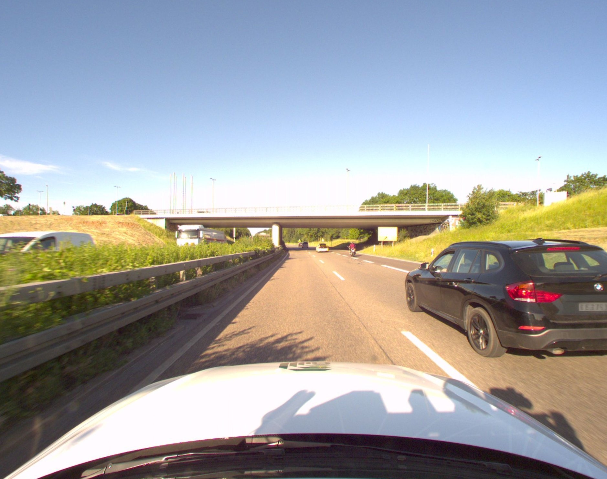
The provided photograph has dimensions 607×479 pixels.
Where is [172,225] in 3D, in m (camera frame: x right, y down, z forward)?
(-29.17, -3.20, 69.62)

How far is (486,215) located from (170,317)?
41055 millimetres

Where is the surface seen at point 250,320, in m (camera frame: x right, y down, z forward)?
(-1.06, 1.59, 6.20)

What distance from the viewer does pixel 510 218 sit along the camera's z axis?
32.7 m

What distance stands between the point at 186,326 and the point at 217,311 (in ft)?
4.40

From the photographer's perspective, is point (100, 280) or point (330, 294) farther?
point (330, 294)

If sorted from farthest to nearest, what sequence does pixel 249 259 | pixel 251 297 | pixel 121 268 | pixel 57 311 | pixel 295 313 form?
pixel 249 259 → pixel 251 297 → pixel 295 313 → pixel 121 268 → pixel 57 311

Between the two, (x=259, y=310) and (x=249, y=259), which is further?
(x=249, y=259)

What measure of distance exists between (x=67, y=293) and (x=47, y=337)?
683mm

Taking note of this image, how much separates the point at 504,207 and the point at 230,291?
43.2 metres

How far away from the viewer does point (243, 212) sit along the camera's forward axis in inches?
2244

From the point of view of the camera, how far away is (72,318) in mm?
3338

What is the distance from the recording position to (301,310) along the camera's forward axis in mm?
7036

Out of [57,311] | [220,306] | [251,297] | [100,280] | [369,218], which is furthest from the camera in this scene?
[369,218]

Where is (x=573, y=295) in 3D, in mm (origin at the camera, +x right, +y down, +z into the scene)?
(2569, 531, 3004)

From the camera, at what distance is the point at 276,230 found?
2302 inches

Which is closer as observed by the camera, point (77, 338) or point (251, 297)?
point (77, 338)

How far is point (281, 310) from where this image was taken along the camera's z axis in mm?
7026

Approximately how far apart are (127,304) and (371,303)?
5393 millimetres

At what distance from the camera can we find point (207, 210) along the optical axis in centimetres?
6014

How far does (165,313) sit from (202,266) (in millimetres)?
3386

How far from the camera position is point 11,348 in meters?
2.59

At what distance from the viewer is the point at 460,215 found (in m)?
41.1
